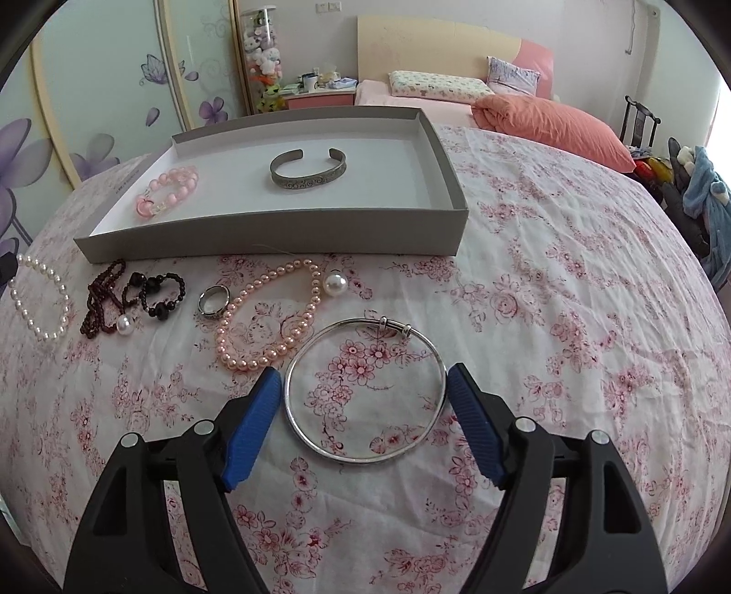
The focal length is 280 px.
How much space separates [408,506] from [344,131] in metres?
0.331

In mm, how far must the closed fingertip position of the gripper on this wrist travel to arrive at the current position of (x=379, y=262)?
66

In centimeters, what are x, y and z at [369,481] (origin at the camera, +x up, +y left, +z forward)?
(-7.4, -0.2, 9.5)

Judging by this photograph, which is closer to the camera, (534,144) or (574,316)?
(574,316)

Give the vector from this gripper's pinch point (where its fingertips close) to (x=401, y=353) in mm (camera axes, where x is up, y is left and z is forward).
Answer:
(10, -16, 0)

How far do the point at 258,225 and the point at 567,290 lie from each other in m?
0.194

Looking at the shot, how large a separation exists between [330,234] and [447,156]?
10.5cm

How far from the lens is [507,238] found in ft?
0.582

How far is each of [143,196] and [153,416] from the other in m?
0.239

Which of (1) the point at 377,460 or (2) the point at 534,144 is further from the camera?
(2) the point at 534,144

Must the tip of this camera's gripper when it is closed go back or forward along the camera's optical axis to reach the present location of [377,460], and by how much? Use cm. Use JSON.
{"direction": "back", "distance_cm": 2.9}

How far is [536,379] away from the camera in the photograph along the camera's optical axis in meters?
0.118

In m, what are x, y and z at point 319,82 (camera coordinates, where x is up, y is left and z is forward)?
(1.482, 0.316, 1.515)

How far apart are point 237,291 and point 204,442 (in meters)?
0.104

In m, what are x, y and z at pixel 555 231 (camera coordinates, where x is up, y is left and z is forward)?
(0.052, -0.153, 0.185)

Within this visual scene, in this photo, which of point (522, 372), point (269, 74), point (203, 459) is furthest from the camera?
point (269, 74)

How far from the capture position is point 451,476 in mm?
95

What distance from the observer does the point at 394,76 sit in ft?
4.524

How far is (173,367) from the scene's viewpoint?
0.123m

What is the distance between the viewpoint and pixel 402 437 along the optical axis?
0.349ft

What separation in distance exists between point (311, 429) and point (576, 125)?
1.311 meters

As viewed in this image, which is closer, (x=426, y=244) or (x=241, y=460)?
(x=241, y=460)

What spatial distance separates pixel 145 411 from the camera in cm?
10.7

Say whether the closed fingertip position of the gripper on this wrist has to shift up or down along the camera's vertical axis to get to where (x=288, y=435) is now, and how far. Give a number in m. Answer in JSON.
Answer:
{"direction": "down", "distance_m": 0.023}

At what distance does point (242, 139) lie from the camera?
281 mm

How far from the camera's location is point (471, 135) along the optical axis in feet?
0.976

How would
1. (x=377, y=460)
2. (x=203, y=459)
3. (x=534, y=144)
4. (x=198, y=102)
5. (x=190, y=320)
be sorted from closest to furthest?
(x=203, y=459), (x=377, y=460), (x=190, y=320), (x=534, y=144), (x=198, y=102)
